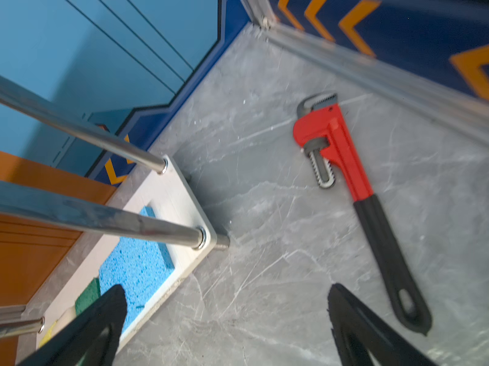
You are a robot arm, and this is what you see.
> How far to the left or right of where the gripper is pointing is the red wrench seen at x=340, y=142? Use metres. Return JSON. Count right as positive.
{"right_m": 0.15}
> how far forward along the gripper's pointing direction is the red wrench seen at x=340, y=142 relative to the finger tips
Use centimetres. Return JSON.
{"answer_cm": 20}
